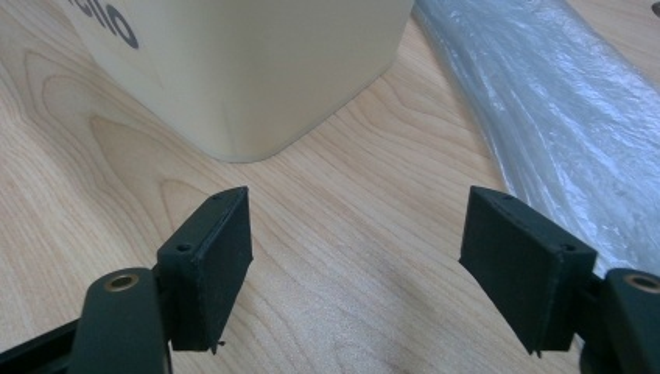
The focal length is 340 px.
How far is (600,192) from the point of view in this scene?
15.2cm

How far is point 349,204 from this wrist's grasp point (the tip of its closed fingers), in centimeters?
3.4

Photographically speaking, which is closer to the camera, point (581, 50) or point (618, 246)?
point (618, 246)

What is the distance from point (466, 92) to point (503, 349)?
0.437ft

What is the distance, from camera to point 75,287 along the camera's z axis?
0.118 m

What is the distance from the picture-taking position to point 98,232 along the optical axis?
0.130m

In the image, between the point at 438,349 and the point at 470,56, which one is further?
the point at 470,56

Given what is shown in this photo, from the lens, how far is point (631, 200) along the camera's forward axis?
0.499ft

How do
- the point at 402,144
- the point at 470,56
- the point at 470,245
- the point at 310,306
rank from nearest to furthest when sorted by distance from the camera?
the point at 470,245, the point at 310,306, the point at 402,144, the point at 470,56

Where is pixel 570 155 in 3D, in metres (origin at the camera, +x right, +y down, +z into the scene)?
(0.117, -0.015, 0.162)

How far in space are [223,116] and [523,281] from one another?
11.1cm

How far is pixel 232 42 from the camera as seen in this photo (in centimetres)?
10.4

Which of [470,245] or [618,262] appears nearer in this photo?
[470,245]

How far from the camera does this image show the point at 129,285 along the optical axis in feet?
0.199

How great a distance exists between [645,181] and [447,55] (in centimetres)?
12.0

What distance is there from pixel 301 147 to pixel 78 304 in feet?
0.344

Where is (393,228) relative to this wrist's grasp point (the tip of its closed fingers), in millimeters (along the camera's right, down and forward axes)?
(18, 11, 29)

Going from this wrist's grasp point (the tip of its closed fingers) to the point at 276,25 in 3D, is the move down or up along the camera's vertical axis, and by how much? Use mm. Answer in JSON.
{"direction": "up", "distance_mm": 59}

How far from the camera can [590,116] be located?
178mm

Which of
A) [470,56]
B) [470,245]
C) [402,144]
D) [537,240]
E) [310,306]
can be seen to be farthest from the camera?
[470,56]

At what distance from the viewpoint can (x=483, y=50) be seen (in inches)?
7.90

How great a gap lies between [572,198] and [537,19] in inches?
5.66

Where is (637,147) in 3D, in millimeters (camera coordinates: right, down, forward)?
(154, -20, 168)

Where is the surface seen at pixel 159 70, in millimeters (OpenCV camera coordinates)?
(-64, -43, 126)

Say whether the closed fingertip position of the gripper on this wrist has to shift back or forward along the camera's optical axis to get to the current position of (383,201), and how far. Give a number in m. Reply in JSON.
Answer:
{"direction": "forward", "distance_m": 0.036}

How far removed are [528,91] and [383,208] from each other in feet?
0.379

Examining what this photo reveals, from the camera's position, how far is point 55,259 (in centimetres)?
12.3
